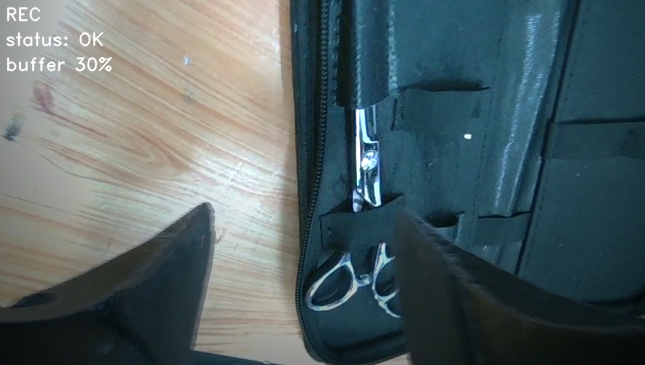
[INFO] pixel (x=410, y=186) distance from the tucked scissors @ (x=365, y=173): 3.0 cm.
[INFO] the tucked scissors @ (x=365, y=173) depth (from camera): 18.0 cm.
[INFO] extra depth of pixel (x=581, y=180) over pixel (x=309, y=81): 6.5 cm.
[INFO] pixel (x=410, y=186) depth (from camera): 20.0 cm.
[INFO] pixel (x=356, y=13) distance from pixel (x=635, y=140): 15.5 cm.
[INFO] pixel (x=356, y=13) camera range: 15.0 cm.
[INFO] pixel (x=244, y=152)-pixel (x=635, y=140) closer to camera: Pixel (x=244, y=152).
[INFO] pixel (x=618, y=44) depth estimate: 19.1 cm.
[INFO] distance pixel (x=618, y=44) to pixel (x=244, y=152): 16.5 cm.
